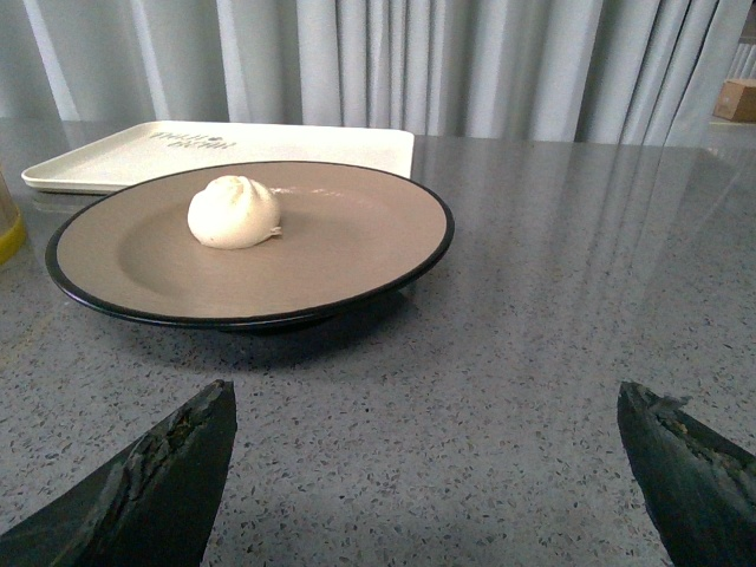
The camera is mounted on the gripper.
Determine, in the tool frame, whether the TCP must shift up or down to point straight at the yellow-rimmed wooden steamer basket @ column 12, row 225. Down
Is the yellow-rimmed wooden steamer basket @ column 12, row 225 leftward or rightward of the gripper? Left
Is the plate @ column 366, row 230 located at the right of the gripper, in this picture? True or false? False
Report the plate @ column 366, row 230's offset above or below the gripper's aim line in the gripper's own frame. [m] 0.058m down
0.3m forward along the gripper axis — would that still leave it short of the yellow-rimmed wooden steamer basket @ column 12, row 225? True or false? False
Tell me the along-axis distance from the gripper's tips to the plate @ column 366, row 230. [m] 0.224m
